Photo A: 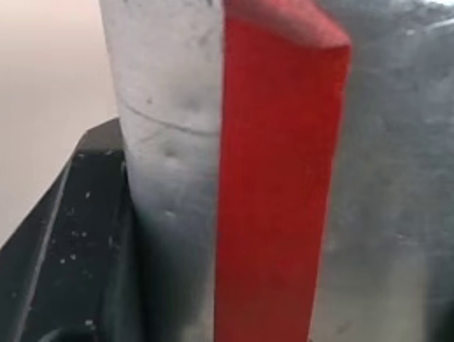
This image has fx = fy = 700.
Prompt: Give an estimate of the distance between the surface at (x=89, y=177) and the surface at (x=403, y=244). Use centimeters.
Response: 3.3 cm.

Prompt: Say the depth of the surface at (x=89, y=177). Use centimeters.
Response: 7.4 cm.

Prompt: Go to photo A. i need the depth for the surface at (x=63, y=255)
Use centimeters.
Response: 6.6 cm.

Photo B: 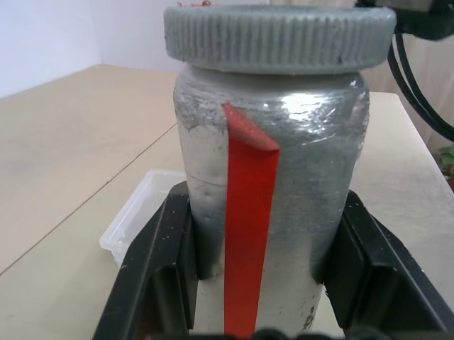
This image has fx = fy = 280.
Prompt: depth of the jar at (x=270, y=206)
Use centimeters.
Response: 5.9 cm.

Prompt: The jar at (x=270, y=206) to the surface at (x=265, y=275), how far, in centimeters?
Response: 2.1 cm.

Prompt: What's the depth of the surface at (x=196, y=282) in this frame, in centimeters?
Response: 7.8 cm.

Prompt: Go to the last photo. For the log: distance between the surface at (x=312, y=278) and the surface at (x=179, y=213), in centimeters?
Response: 4.0 cm.

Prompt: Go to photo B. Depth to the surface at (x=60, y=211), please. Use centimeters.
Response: 28.9 cm.

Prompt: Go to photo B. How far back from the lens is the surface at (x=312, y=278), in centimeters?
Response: 7.6 cm.

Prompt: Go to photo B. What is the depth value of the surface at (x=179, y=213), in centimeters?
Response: 7.2 cm.

